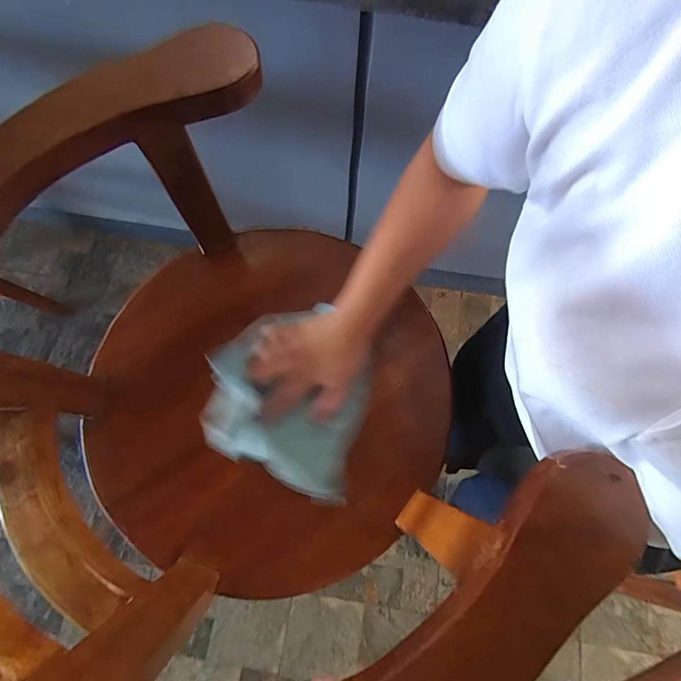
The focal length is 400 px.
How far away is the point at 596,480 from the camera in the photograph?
0.813 feet

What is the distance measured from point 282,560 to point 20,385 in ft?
0.983

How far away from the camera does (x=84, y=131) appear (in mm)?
317

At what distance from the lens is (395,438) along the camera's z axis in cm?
45.6

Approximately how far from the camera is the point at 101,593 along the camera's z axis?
319 mm

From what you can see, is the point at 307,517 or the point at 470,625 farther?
the point at 307,517

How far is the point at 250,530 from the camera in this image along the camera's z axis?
1.374ft

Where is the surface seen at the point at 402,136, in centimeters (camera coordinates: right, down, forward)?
(12.3, -40.3, 79.0)

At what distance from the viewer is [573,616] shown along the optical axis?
0.761 ft

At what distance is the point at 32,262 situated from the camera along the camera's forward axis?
4.550ft

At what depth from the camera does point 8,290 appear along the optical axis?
1.342 m

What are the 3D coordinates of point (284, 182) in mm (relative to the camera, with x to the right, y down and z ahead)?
(-122, -345, 874)

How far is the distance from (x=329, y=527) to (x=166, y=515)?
174 millimetres

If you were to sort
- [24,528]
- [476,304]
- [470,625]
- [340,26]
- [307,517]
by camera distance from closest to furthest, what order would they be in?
[470,625] < [24,528] < [307,517] < [340,26] < [476,304]

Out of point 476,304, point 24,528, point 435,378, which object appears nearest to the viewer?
point 24,528

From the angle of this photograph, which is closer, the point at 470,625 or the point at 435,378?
the point at 470,625

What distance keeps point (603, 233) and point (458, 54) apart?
2.136 feet

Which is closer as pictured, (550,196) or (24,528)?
(550,196)

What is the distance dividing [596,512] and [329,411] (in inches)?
10.62

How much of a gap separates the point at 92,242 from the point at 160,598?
1.486m

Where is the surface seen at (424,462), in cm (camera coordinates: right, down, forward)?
(9.5, 13.9, 45.2)

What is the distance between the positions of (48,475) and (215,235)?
306 millimetres

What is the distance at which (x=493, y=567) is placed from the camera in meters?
0.240
